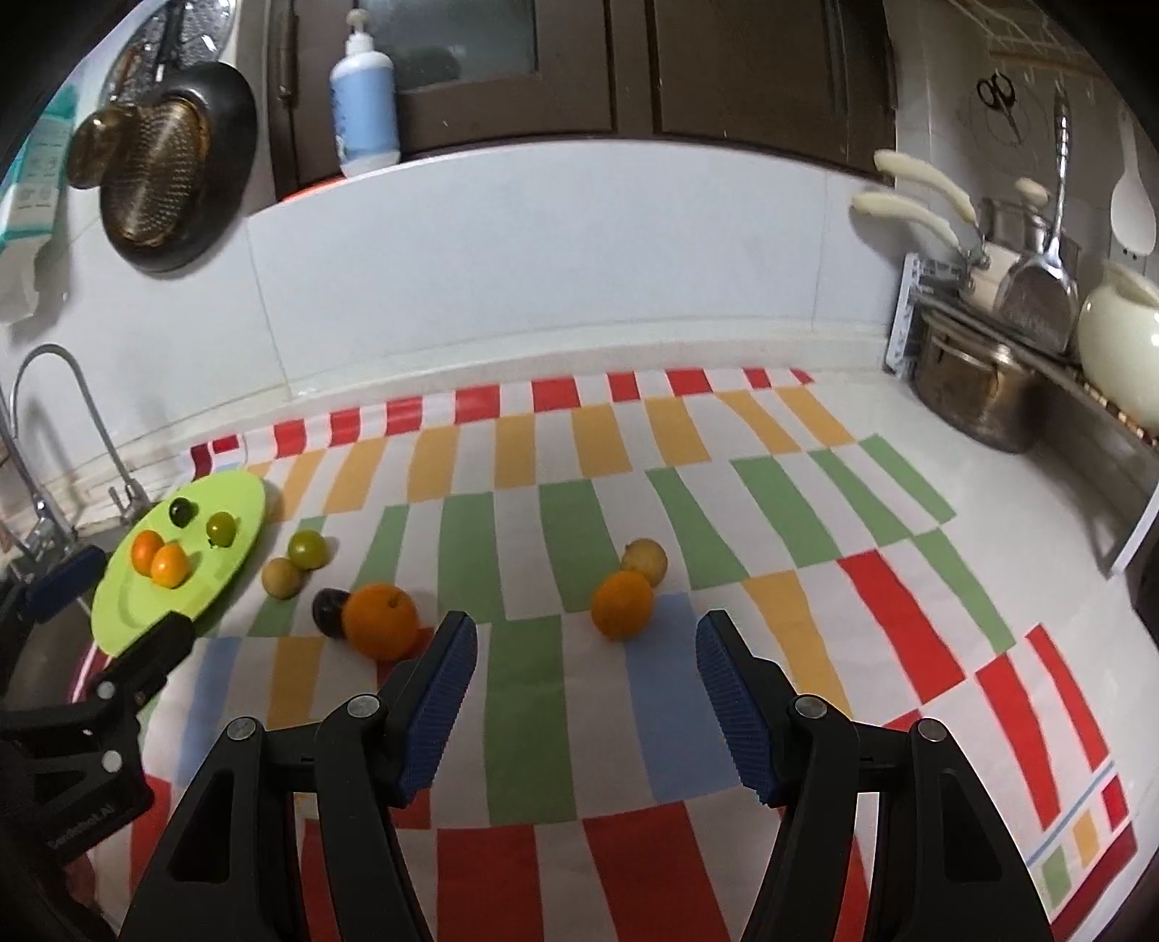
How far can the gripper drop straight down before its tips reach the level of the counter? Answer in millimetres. 84 mm
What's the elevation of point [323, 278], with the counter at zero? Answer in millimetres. 156 mm
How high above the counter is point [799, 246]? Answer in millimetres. 146 mm
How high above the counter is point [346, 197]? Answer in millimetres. 228 mm
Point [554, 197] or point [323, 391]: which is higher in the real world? Point [554, 197]
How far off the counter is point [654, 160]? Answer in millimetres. 225 mm
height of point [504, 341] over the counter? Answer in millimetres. 55 mm
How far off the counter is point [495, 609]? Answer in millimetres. 0 mm
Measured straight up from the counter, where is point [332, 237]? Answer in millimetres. 192 mm
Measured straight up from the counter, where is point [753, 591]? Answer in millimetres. 0 mm
